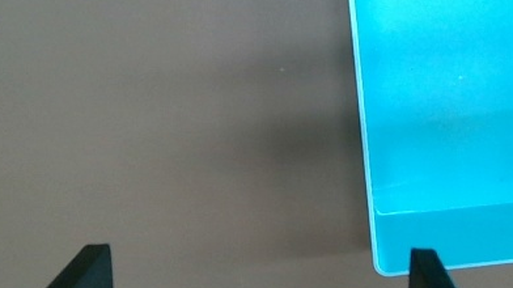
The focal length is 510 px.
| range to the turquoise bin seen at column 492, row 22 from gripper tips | 17 in. |
